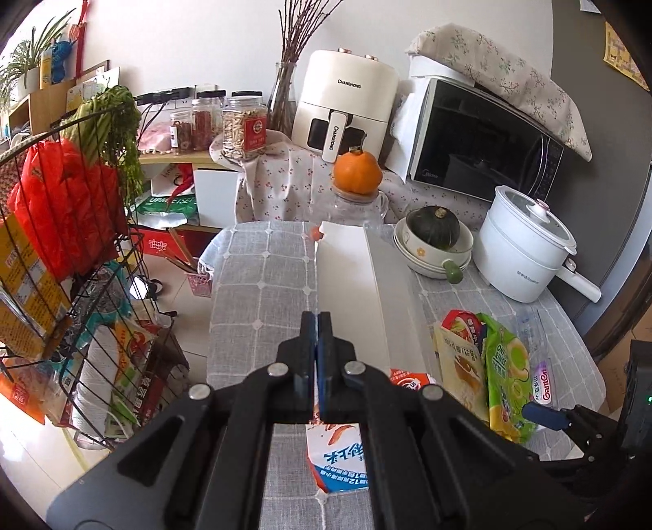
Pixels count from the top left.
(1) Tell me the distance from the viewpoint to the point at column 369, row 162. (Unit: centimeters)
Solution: 36.4 centimeters.
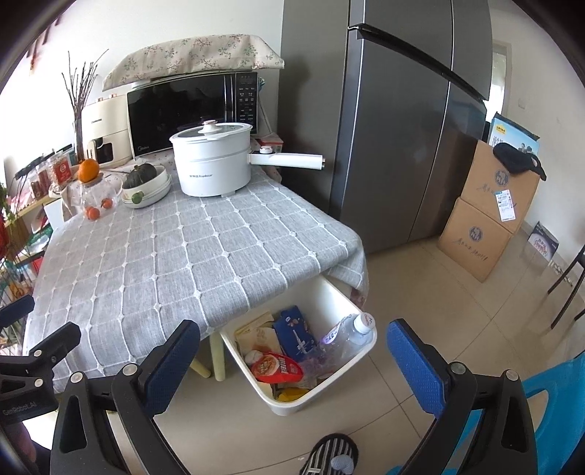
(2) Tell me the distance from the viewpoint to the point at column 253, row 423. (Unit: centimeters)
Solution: 42.5 centimeters.
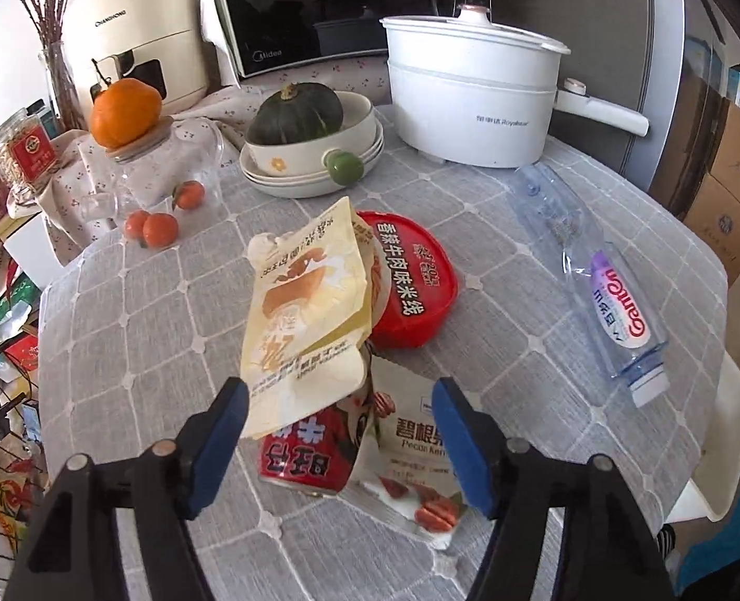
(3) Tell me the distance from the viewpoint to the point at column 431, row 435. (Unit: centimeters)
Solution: 15.1 centimeters.
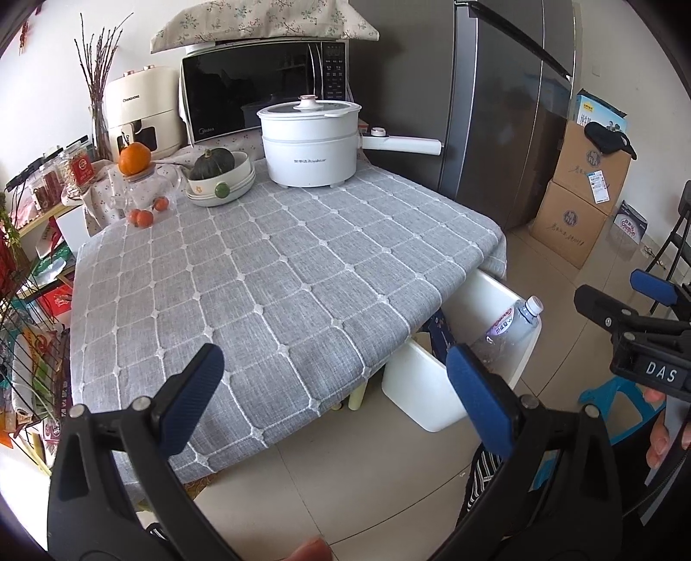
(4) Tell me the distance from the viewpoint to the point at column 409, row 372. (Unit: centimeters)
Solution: 38.7 centimeters.
